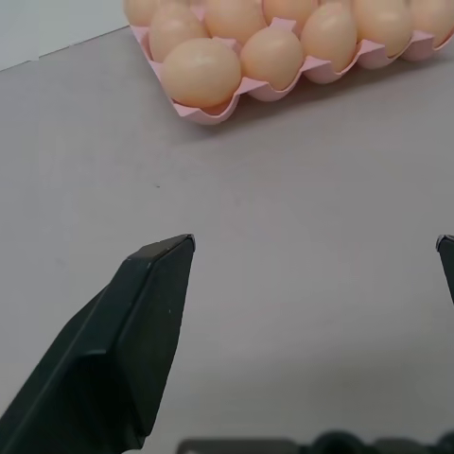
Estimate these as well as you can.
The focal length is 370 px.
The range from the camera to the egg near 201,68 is 22 cm.
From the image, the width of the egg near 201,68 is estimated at 5 cm.
